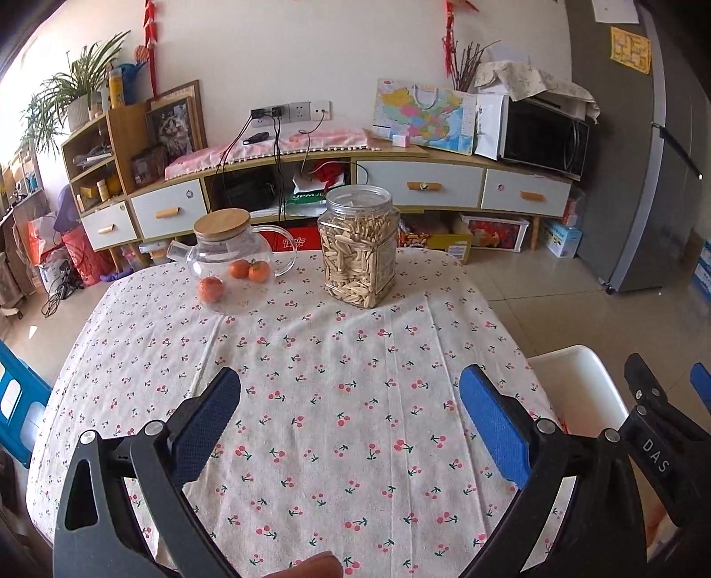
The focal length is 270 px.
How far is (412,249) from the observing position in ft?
1.639

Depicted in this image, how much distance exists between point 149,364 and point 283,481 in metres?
0.252

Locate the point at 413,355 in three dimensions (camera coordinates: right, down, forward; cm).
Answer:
(7.7, 7.4, 31.8)

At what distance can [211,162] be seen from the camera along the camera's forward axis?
828 millimetres

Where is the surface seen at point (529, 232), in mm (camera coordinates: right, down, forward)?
(850, -290, 1073)

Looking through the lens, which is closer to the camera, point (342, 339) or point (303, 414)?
point (303, 414)

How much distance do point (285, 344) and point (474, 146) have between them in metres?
1.054

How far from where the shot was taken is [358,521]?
0.572 ft

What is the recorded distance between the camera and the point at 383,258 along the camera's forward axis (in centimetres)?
35.1

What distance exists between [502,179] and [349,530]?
1107 millimetres

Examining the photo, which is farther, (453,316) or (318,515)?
(453,316)

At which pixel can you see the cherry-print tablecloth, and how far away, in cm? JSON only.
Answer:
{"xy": [333, 378], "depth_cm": 29.8}

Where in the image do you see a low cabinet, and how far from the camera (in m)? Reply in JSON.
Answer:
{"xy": [400, 178], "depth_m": 0.875}

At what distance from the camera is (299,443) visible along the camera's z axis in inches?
9.32

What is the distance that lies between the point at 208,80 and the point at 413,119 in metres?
0.897

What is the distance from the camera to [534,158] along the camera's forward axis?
2.493 feet

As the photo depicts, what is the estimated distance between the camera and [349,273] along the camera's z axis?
0.373 meters

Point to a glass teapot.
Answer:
(231,253)

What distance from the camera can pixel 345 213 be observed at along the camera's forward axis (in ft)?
1.020
